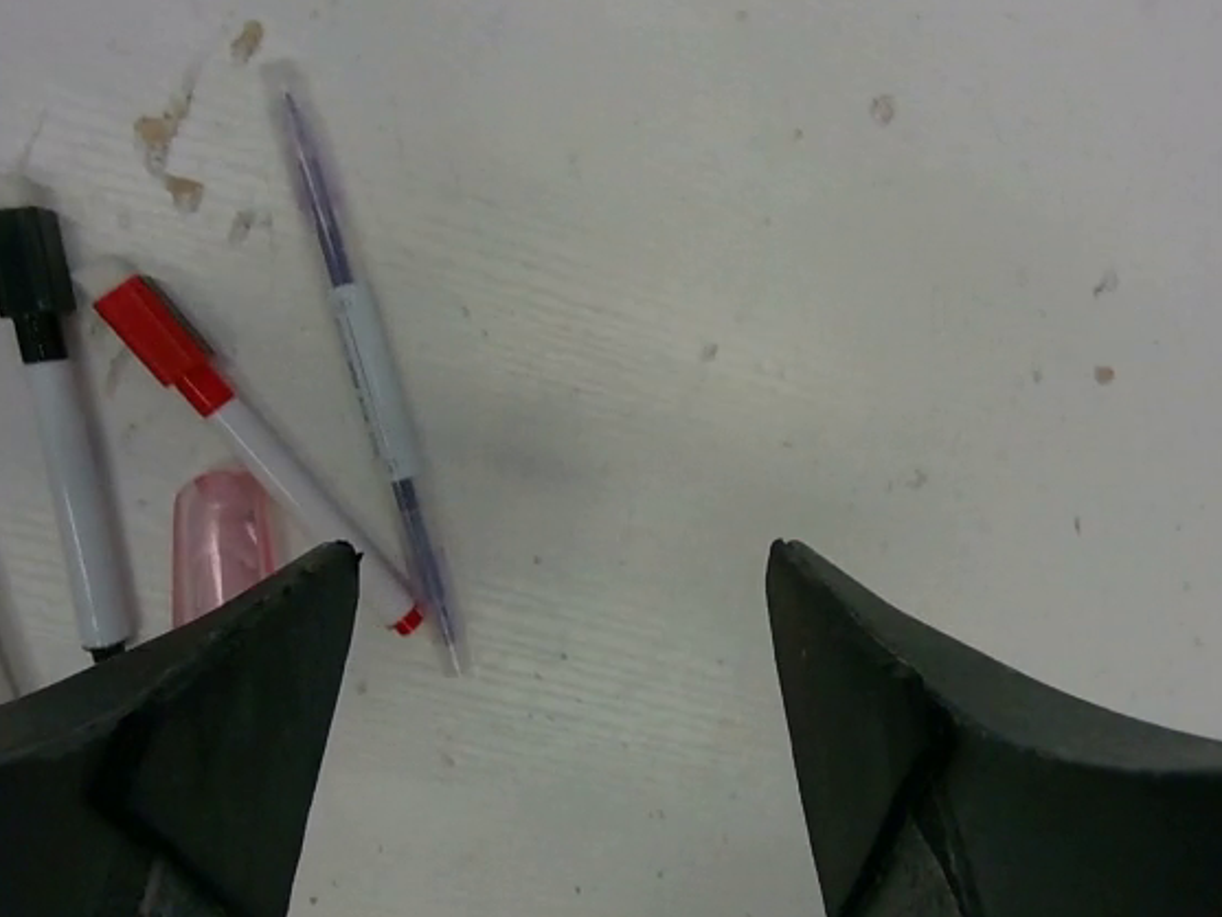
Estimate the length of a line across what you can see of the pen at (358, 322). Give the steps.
True size: about 15.6 cm
Edge pixels: (280, 63), (462, 668)
Size in the image = sqrt((462 - 280)^2 + (668 - 63)^2) = 632 px
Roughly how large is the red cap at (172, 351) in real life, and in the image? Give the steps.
True size: about 3.3 cm
Edge pixels: (116, 288), (221, 406)
Size in the image = sqrt((221 - 116)^2 + (406 - 288)^2) = 158 px
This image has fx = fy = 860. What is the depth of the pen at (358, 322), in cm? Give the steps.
Depth = focal length * true size / size in the image = 860 * 15.6 / 632 = 21.2 cm
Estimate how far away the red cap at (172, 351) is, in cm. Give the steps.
Depth = focal length * true size / size in the image = 860 * 3.3 / 158 = 18.0 cm
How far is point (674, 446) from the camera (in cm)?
23.2
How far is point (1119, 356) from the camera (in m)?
0.262
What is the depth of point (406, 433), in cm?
21.5
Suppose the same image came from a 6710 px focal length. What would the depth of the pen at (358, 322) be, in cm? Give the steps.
Depth = focal length * true size / size in the image = 6710 * 15.6 / 632 = 165.6 cm
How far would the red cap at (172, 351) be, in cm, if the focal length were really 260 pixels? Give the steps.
Depth = focal length * true size / size in the image = 260 * 3.3 / 158 = 5.4 cm
